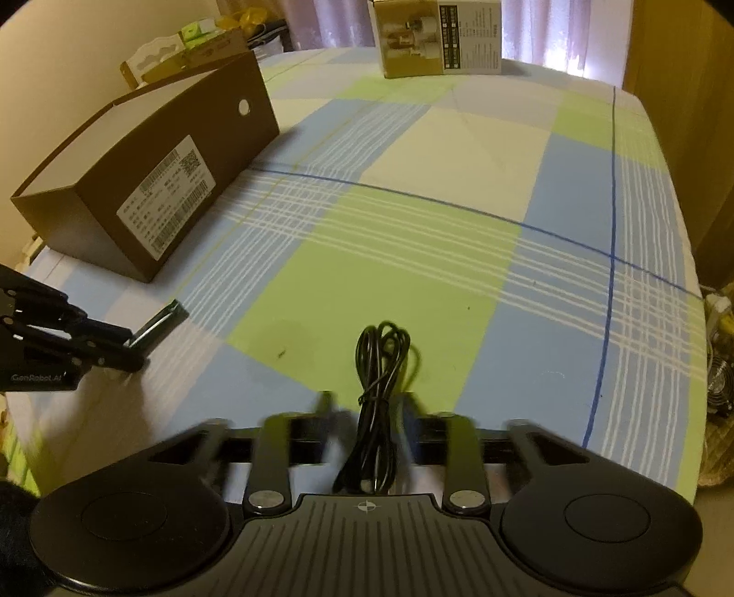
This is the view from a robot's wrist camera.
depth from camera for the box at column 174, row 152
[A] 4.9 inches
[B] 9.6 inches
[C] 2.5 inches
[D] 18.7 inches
[B]

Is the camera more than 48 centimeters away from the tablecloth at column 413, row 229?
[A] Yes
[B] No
[B]

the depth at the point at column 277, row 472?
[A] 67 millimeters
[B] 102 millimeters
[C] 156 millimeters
[A]

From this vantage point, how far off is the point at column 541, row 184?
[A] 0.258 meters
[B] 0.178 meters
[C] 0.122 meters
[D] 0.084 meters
[A]

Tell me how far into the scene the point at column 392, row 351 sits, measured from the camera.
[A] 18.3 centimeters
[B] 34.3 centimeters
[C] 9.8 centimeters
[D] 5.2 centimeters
[A]

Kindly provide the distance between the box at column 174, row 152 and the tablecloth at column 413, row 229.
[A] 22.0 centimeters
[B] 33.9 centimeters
[A]

